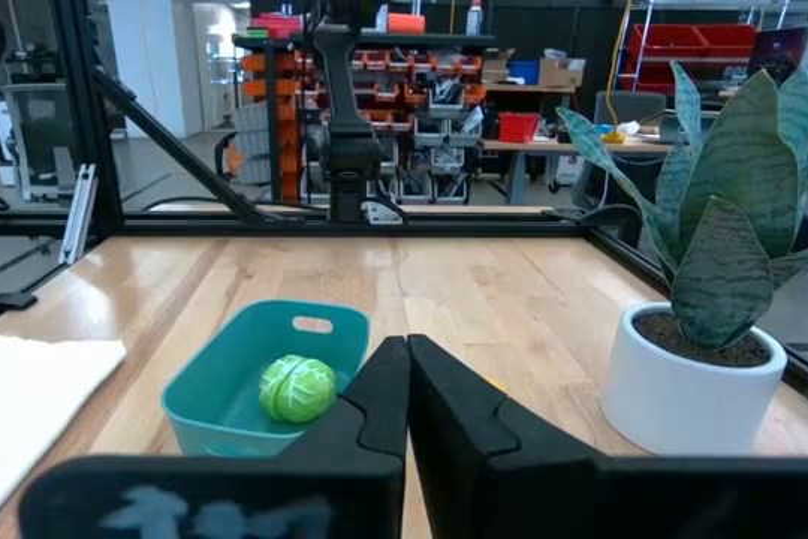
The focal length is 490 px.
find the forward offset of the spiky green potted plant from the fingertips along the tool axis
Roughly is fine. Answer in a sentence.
Only counting the approach direction, the spiky green potted plant is forward of the fingertip plane by 16 centimetres.
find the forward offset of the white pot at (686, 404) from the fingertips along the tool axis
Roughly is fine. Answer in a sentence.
Only counting the approach direction, the white pot is forward of the fingertip plane by 16 centimetres.
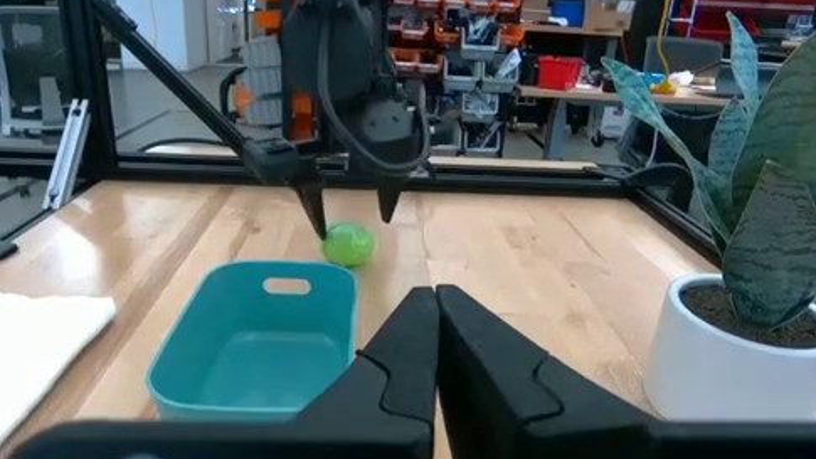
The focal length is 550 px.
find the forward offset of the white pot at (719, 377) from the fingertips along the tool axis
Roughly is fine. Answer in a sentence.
Only counting the approach direction, the white pot is forward of the fingertip plane by 17 centimetres.
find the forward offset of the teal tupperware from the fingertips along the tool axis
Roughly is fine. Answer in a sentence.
Only counting the approach direction, the teal tupperware is forward of the fingertip plane by 22 centimetres.
